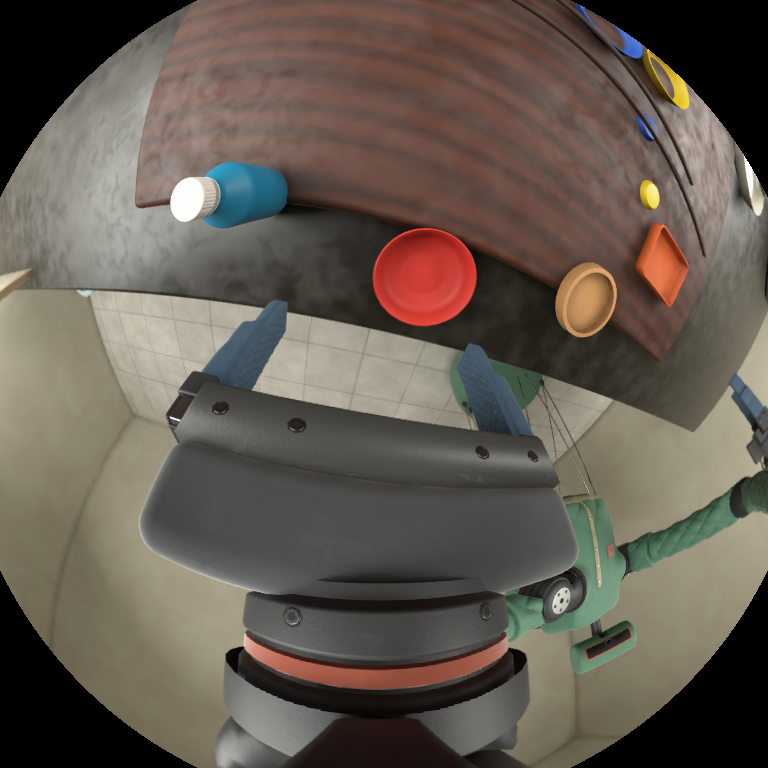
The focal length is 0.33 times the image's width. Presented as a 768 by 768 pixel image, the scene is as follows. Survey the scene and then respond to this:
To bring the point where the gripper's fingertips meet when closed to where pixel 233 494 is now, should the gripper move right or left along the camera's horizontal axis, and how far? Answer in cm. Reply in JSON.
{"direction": "left", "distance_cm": 2.6}

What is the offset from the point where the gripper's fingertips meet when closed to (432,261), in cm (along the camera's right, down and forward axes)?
(5.7, -10.6, 10.9)

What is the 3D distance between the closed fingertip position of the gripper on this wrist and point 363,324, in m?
0.176

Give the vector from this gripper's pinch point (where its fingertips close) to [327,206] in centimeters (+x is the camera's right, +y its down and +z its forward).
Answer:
(-5.2, -14.4, 5.6)

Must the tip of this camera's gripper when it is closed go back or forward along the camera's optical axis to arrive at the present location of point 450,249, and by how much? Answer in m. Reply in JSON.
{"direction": "forward", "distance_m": 0.094}

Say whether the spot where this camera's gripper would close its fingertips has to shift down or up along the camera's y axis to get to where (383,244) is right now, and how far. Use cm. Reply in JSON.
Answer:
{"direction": "up", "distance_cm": 12.4}

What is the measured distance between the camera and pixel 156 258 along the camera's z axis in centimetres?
22.9

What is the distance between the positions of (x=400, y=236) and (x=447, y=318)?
10.6 centimetres

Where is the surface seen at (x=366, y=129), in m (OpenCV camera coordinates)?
(-0.016, -0.232, 0.152)

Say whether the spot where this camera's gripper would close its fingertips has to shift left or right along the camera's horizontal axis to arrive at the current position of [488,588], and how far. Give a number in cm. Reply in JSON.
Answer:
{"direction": "right", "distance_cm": 2.5}

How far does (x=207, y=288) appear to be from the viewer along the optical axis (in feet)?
0.889

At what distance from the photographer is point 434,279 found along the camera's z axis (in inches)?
10.74

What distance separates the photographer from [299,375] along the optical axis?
1.458 metres

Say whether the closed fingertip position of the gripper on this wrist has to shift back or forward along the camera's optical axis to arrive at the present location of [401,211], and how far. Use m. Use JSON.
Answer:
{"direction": "forward", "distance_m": 0.058}

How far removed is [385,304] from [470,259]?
10.4cm

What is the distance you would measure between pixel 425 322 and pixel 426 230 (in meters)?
0.104

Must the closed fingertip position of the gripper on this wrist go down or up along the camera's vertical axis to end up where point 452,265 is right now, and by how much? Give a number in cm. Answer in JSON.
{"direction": "up", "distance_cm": 10.3}

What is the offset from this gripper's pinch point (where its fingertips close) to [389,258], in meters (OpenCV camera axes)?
(0.009, -0.105, 0.103)

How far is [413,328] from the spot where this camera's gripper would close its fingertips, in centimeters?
18.2

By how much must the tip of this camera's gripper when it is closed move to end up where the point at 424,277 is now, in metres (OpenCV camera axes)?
(0.049, -0.091, 0.122)
